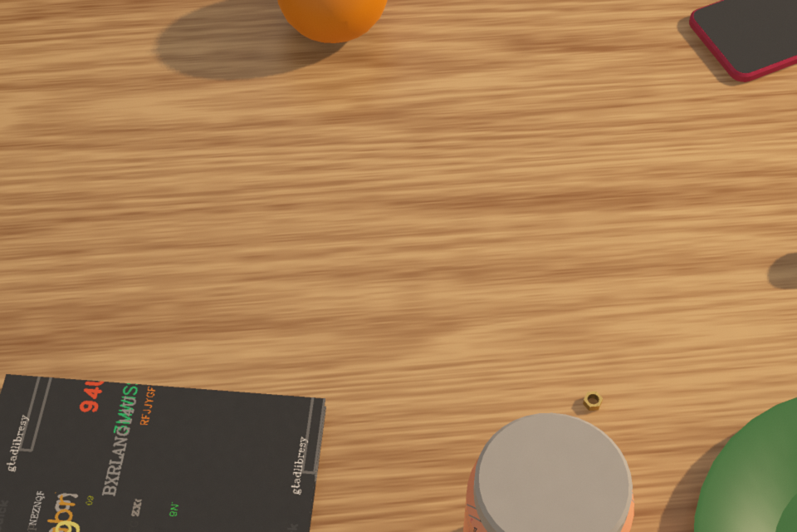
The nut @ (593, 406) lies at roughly 79.6 centimeters from the camera.
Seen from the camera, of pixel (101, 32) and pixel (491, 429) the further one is pixel (101, 32).
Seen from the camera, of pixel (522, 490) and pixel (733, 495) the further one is pixel (733, 495).
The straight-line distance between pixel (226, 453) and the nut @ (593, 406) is 21.0 centimeters.
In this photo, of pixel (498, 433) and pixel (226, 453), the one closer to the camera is pixel (498, 433).
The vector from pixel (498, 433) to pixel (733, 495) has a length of 16.8 centimeters.
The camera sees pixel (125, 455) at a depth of 77.3 centimeters.
